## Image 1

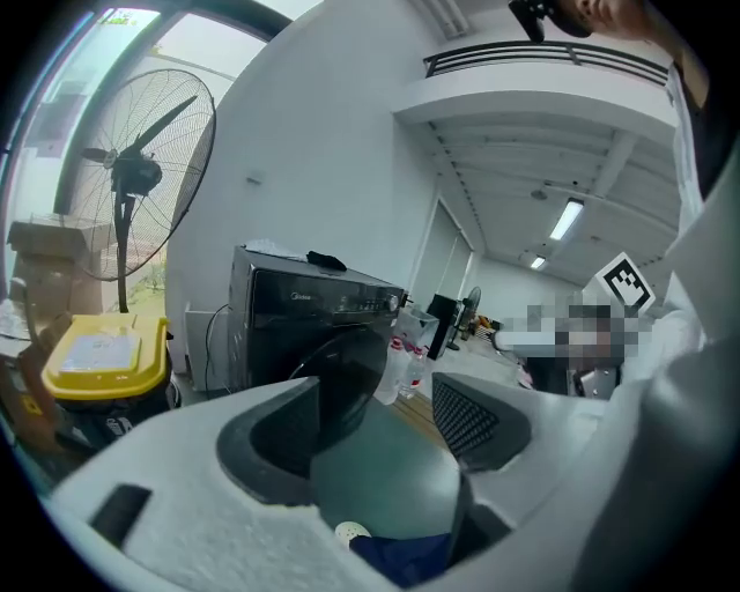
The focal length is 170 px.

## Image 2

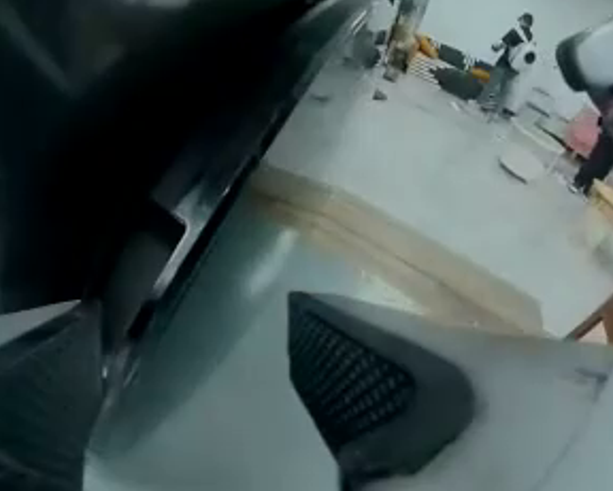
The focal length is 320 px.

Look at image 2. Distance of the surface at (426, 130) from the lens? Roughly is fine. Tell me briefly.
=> Somewhere near 3.1 m.
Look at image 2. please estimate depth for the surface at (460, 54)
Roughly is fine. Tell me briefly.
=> Roughly 4.6 m.
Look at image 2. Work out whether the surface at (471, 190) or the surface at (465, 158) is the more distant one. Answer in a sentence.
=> The surface at (465, 158) is farther.
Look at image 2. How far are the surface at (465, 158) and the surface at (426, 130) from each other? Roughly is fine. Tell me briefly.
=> roughly 0.5 m
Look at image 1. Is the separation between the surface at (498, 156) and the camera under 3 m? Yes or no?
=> yes
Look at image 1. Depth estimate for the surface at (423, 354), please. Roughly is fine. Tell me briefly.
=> Around 1.5 m.
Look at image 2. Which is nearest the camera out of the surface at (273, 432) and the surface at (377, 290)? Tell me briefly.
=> The surface at (273, 432).
